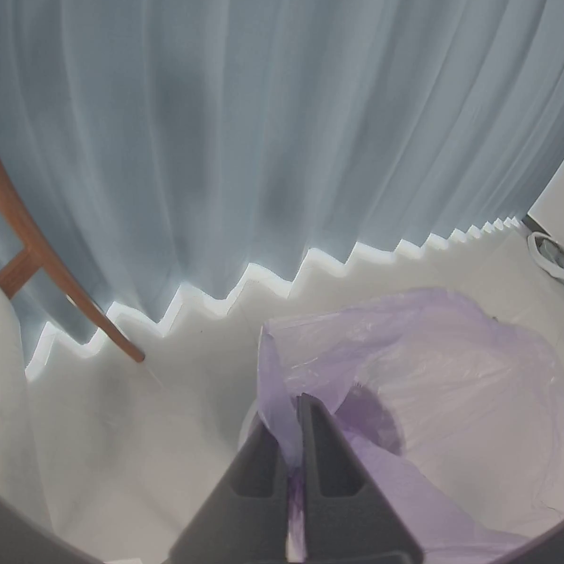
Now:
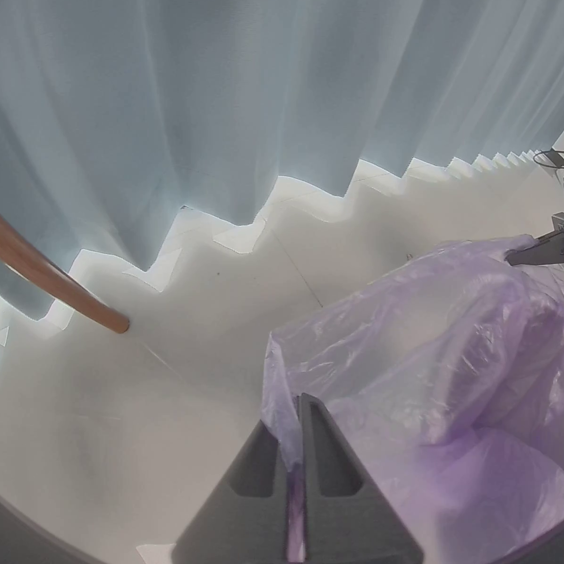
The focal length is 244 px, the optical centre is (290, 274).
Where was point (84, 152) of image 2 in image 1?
[129, 266]
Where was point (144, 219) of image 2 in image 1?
[158, 294]
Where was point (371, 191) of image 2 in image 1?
[323, 273]
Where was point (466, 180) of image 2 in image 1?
[412, 260]
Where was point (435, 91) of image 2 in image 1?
[364, 207]
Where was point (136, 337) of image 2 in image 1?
[148, 366]
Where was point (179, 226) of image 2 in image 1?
[179, 294]
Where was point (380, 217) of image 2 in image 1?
[321, 296]
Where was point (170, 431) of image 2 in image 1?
[160, 423]
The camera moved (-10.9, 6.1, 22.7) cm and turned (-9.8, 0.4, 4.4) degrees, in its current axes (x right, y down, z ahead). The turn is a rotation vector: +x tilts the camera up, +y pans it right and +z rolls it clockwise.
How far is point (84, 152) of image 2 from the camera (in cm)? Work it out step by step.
Match in image 1: (129, 266)
Lens distortion: too large to triangulate
Depth ≈ 18.2 cm
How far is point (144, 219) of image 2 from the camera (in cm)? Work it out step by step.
Match in image 1: (158, 294)
Lens distortion: too large to triangulate
Depth ≈ 31.9 cm
